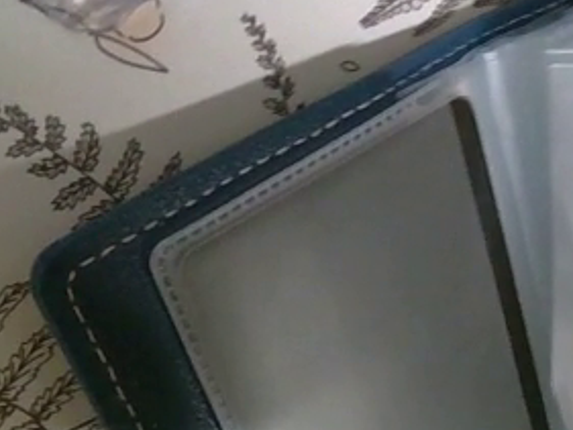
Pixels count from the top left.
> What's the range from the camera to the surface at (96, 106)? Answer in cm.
Approximately 10.3 cm.
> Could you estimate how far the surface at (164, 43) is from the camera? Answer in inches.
That's 4.2 in.
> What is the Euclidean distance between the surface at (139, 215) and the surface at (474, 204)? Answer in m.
Close to 0.056 m.
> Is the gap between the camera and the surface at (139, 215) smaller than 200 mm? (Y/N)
Y
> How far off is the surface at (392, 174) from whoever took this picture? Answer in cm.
11.9 cm from the camera.
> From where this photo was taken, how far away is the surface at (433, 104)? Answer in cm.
Estimated at 12.1 cm.
